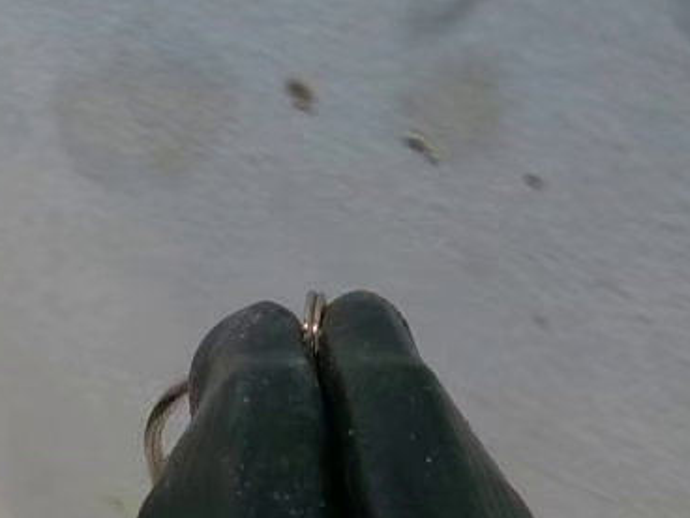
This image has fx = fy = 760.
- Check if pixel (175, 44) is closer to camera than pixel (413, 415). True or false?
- false
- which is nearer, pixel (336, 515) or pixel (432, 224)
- In the comparison between pixel (336, 515) and pixel (432, 224), the closer to the camera is pixel (336, 515).
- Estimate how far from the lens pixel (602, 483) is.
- Pixel (602, 483) has a depth from the camera of 7.6 inches.
